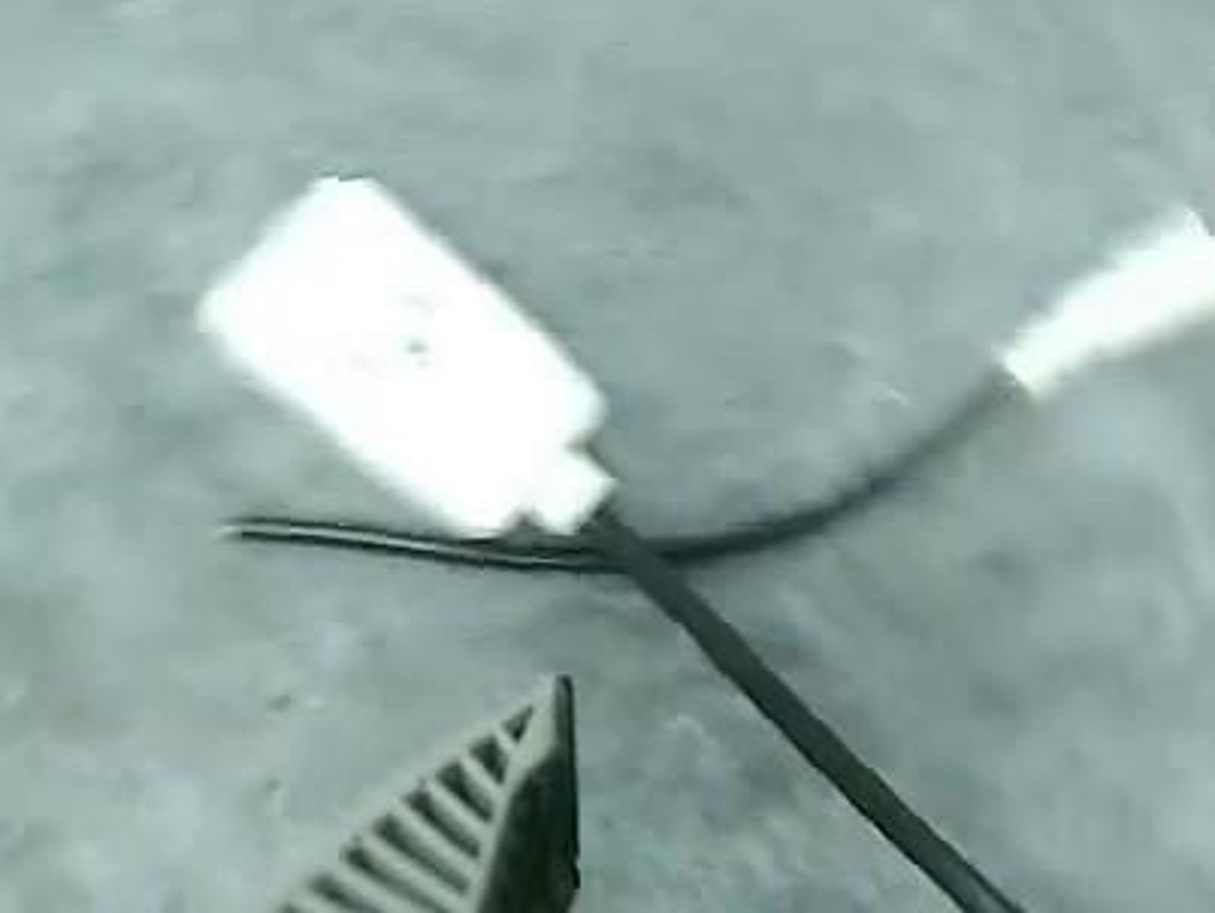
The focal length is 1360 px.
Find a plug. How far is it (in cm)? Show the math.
Location: (352, 312)
Edges: (264, 238), (583, 516)
Apparent span = √((583 − 264)² + (516 − 238)²) = 423 px
Real span ≈ 6.0 cm
Distance from the camera = focal length × real span ÷ apparent span = 1360 × 6.0 ÷ 423 = 19.3 cm
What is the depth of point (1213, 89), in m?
0.253
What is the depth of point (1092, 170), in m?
0.243
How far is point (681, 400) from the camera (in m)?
0.217
